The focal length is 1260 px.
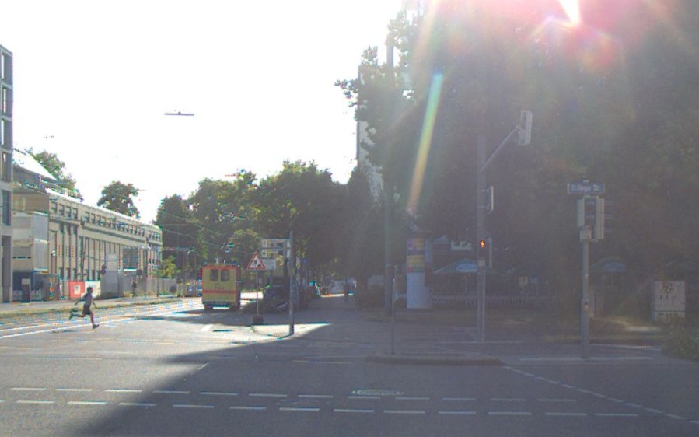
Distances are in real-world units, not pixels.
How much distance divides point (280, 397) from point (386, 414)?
7.78ft

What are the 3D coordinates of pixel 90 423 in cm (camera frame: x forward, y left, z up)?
(1413, 291, -220)

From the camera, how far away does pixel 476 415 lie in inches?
621

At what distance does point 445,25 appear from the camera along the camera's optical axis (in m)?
50.4

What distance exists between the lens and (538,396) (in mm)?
18191

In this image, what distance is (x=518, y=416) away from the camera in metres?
15.7

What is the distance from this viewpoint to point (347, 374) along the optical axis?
21.7m

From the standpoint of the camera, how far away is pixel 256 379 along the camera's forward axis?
2032 centimetres

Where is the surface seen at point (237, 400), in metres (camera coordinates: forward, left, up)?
(17.20, 1.54, -2.39)

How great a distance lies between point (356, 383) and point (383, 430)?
236 inches

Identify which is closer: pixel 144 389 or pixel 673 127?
pixel 144 389

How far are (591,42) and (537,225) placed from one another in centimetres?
759

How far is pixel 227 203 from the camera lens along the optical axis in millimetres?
79096

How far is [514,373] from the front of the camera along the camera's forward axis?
22.0 m

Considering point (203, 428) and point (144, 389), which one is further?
point (144, 389)

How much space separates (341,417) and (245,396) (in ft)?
9.13

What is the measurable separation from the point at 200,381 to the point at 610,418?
23.7ft

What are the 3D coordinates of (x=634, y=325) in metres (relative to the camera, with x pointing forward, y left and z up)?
(45.48, -10.40, -3.72)

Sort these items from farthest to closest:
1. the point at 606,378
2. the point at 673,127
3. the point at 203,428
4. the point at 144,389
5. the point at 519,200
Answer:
1. the point at 519,200
2. the point at 673,127
3. the point at 606,378
4. the point at 144,389
5. the point at 203,428

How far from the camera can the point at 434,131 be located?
50597 millimetres

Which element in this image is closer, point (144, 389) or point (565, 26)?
point (144, 389)

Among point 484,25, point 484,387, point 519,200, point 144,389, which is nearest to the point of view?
point 144,389

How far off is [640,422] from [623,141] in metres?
28.6
